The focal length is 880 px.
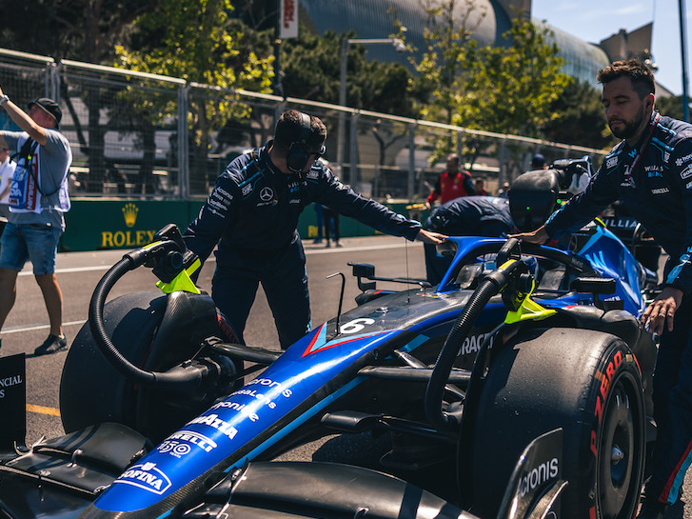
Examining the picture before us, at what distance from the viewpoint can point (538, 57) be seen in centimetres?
3483

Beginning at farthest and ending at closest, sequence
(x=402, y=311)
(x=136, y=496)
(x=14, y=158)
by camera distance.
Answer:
(x=14, y=158) → (x=402, y=311) → (x=136, y=496)

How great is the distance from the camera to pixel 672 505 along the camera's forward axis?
3560 mm

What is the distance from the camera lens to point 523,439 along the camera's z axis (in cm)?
262

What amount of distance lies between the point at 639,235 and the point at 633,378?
4227mm

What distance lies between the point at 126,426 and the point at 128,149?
41.1 feet

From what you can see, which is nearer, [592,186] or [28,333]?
[592,186]

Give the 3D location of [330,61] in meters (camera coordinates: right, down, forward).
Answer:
(-0.62, -8.56, 38.56)

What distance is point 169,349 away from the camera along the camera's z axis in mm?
3490

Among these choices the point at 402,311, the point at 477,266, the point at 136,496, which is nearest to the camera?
the point at 136,496

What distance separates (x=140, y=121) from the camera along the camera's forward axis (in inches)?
604

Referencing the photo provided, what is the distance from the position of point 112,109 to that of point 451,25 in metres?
21.6

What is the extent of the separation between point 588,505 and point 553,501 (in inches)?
10.2

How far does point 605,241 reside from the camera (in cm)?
525

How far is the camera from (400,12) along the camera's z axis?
61.2 m

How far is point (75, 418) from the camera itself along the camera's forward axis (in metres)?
3.36

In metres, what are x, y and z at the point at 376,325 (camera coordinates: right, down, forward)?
(0.12, 0.25, 3.37)

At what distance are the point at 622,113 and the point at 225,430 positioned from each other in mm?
1987

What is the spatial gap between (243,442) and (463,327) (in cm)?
77

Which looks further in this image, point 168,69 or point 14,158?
point 168,69

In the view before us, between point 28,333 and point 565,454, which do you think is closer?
point 565,454

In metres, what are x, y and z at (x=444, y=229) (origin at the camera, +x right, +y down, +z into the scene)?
(0.75, -0.23, 6.69)

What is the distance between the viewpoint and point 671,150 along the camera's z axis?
3429mm
